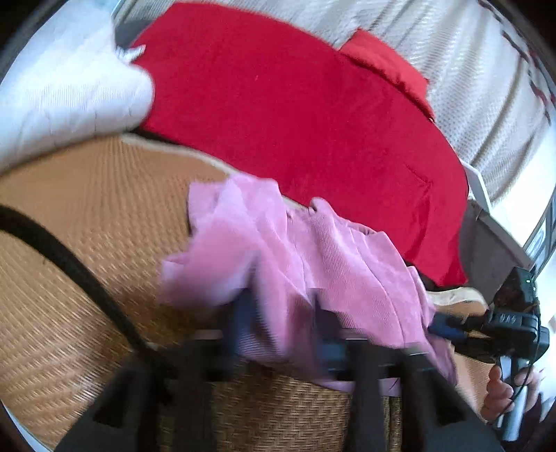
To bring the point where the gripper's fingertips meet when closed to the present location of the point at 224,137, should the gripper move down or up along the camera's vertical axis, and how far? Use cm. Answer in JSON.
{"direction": "up", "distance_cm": 24.1}

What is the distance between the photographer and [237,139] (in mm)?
397

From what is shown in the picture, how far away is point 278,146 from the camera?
0.42 m

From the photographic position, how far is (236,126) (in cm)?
39.4

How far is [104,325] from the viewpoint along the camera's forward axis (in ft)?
0.33

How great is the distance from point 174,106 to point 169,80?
83 mm

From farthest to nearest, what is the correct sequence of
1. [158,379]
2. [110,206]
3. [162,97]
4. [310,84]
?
1. [310,84]
2. [162,97]
3. [110,206]
4. [158,379]

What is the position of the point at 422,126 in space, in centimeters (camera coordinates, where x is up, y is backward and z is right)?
(36.5, -50.1, 47.4)

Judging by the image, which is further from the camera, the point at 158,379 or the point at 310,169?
the point at 310,169

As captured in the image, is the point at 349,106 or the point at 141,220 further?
the point at 349,106

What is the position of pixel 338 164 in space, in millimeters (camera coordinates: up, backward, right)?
(172, -457, 144)

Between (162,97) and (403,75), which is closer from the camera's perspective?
(162,97)

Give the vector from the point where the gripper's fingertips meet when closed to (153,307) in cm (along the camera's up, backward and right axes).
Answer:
(-1.7, -0.5, -9.3)

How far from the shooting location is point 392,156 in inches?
19.13

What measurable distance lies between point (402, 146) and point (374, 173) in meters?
0.15

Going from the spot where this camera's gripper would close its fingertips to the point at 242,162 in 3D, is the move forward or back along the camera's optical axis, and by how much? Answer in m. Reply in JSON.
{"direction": "forward", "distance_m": 0.275}

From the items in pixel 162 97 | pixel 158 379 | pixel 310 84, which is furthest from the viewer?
pixel 310 84

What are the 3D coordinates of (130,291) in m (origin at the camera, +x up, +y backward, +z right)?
(-0.040, -0.132, -0.112)

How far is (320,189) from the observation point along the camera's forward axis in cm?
45.3

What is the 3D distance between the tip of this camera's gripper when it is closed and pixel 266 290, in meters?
0.01

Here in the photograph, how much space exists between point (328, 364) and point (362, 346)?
0.67 inches

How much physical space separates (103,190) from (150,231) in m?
0.09

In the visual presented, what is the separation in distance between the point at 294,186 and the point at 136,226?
330 millimetres

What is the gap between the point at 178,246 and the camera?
19.1 cm

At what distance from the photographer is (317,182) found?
1.477ft

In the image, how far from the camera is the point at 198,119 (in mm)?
370

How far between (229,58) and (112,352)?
574mm
